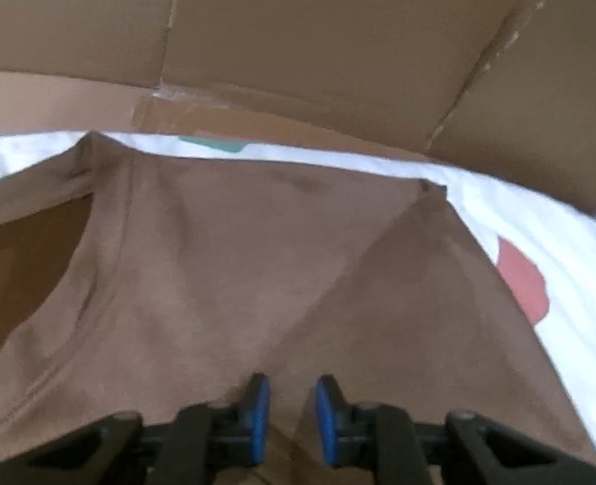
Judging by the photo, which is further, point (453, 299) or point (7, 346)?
point (453, 299)

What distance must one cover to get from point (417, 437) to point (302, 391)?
7.6 centimetres

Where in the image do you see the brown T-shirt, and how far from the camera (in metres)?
[200,295], 0.165 metres

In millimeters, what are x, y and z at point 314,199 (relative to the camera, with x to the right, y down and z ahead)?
(8, -22, 217)

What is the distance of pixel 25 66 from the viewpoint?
0.826 feet

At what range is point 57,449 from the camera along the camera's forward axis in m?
0.069

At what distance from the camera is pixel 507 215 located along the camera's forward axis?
271 mm

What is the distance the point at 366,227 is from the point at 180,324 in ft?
0.354

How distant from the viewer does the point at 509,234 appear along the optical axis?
261mm

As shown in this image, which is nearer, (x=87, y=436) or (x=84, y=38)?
(x=87, y=436)

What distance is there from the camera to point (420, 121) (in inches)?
10.85

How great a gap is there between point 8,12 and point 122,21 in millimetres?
89

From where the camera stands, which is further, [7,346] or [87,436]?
[7,346]

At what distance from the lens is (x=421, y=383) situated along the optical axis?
6.82 inches

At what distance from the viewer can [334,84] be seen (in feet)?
0.862

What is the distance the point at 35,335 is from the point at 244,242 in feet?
0.315

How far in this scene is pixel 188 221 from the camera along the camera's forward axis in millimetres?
184

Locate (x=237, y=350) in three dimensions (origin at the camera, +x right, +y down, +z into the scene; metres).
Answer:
(-0.023, 0.040, 0.156)
